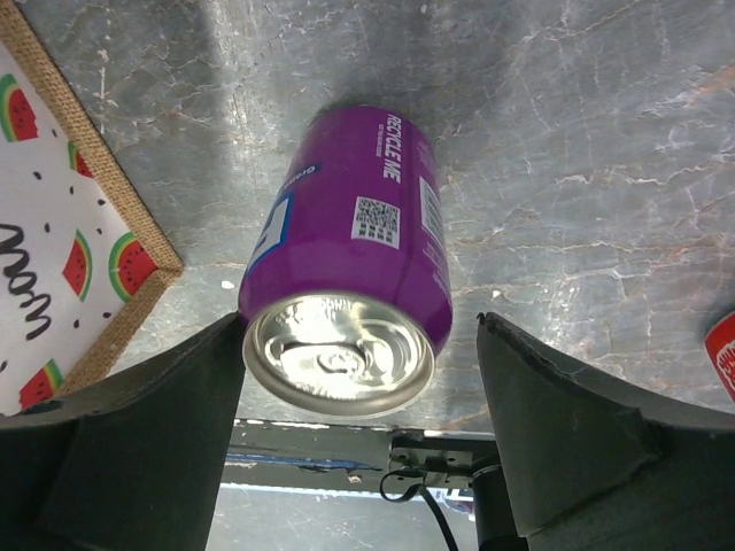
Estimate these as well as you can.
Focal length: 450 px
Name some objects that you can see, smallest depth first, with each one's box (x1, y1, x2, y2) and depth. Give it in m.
1. purple soda can: [239, 106, 452, 418], 0.109 m
2. watermelon print placemat: [0, 0, 181, 414], 0.198 m
3. red can: [705, 312, 735, 401], 0.248 m

